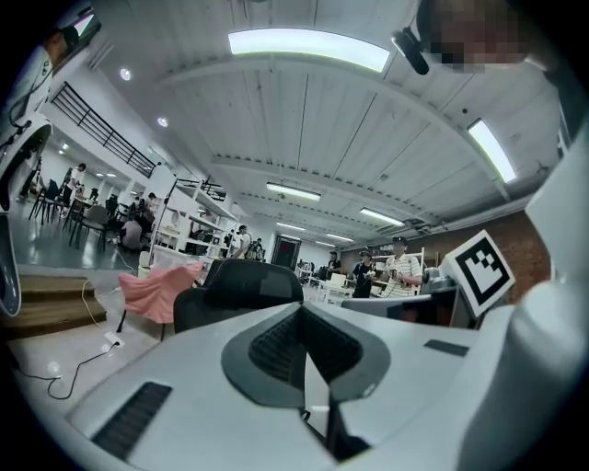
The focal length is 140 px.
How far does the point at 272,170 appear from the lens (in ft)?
8.57

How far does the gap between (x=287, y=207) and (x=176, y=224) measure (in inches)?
171.79

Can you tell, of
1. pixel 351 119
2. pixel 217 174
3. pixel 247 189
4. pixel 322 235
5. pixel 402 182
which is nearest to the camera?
pixel 351 119

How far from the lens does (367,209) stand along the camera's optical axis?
283.9 centimetres

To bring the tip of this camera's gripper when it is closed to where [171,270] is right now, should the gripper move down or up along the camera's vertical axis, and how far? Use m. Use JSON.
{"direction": "down", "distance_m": 0.244}

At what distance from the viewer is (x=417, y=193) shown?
7.290ft

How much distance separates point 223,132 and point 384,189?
10.684 ft

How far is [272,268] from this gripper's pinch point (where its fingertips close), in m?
0.44

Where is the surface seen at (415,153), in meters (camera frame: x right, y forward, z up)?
(1.712, 1.455, 1.146)

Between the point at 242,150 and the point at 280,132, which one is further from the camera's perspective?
the point at 242,150

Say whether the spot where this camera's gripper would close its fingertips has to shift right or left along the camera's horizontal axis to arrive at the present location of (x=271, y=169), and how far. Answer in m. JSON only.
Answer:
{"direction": "left", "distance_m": 0.509}

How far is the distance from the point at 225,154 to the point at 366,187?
303.6cm

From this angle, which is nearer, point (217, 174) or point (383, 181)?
point (383, 181)

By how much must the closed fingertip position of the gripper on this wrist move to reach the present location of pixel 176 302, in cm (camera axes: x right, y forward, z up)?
(-37.6, 21.0, -16.0)

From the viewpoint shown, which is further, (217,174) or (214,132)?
(217,174)

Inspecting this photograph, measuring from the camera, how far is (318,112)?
1393mm

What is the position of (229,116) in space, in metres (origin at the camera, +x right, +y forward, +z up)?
(-0.997, 1.598, 1.754)

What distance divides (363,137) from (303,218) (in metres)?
3.02

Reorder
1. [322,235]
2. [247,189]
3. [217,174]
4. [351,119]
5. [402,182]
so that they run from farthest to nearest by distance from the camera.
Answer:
[322,235] > [247,189] > [217,174] > [402,182] > [351,119]

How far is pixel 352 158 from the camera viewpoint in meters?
2.01

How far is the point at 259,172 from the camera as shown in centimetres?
264.9

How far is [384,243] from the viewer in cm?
408.1

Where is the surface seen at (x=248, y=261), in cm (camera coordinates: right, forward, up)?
(-17.4, 49.0, -10.7)

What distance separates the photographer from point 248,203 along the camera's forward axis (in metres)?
4.28

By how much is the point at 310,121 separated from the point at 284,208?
2.71 metres

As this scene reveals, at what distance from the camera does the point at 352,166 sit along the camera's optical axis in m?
2.18

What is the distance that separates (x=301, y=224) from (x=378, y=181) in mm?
2644
